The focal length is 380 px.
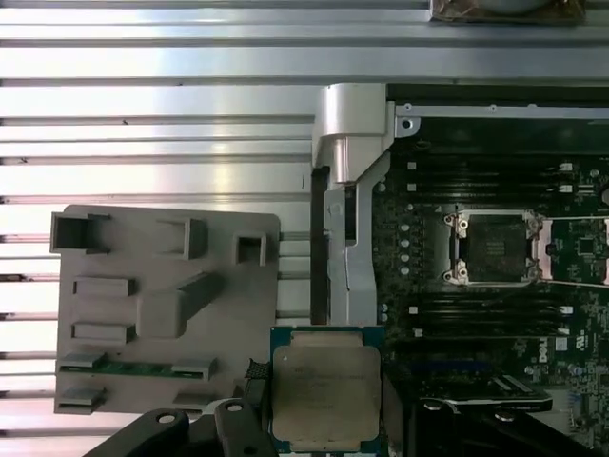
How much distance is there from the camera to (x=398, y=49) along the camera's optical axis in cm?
38.6

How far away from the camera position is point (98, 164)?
38.2 centimetres

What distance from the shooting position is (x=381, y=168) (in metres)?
0.230

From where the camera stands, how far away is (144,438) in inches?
3.61

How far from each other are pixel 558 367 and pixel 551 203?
163 mm

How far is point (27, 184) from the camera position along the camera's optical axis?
0.381m

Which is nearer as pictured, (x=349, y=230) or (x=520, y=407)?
(x=349, y=230)

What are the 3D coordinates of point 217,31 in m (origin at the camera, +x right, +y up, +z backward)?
(-0.088, 0.207, -0.383)

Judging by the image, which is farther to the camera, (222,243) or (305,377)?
(222,243)

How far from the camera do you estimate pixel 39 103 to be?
381 mm

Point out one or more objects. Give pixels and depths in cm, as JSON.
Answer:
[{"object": "socket", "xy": [495, 246], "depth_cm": 36.7}, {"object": "cpu", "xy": [325, 394], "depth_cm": 14.8}]

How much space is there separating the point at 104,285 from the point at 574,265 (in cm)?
46.3

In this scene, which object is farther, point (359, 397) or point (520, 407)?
point (520, 407)

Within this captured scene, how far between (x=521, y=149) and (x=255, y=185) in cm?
25.7

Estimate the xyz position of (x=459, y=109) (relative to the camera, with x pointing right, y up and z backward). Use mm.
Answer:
(91, 73, -218)

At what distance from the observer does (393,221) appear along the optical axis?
36.7 centimetres

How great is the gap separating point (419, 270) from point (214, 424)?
0.973ft

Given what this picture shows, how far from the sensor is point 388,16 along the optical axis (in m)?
0.387
